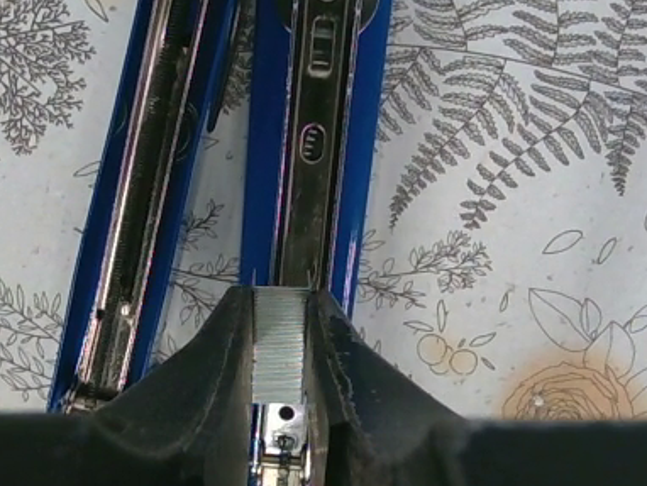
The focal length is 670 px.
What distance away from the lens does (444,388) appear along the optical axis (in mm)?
205

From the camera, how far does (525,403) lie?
0.208 meters

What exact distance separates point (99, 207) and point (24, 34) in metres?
0.058

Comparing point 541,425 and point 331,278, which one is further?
point 331,278

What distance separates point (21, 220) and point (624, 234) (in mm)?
177

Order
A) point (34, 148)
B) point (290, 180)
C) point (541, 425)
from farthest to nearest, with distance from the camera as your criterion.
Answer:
point (34, 148) > point (290, 180) > point (541, 425)

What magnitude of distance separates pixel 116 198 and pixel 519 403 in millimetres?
134

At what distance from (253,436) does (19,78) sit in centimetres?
11.9

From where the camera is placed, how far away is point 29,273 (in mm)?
192

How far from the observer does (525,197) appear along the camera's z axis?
196mm

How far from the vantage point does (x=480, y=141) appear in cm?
19.2

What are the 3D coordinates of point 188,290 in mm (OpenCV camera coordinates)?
(-40, 14, 196)

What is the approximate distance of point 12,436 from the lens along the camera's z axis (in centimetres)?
3.3

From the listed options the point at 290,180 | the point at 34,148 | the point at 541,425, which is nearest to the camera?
the point at 541,425

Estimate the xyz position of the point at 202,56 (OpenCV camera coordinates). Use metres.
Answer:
(-0.030, -0.046, 0.160)

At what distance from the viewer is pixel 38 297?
0.635 ft

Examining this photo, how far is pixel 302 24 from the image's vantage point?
156 mm

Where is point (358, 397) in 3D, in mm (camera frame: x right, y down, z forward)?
(4, 20, 87)

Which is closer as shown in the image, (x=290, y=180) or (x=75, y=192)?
(x=290, y=180)

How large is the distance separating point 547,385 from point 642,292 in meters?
0.040

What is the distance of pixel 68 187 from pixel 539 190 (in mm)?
137

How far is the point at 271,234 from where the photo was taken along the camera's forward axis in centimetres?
17.5

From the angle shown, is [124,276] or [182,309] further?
[182,309]
